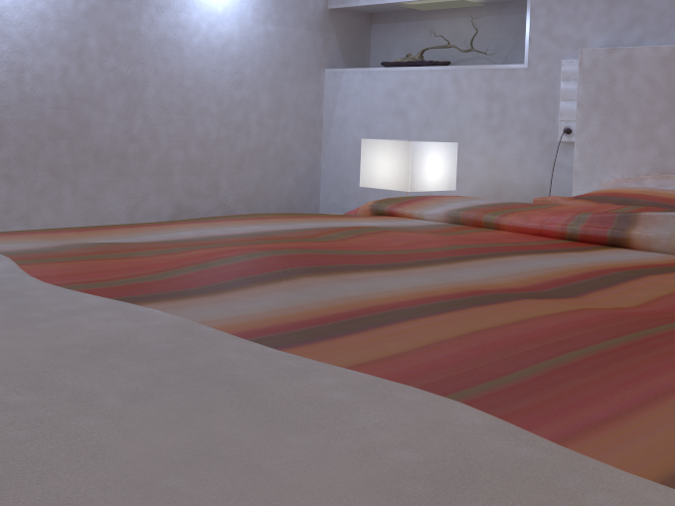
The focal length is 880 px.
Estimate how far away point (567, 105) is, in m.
3.065
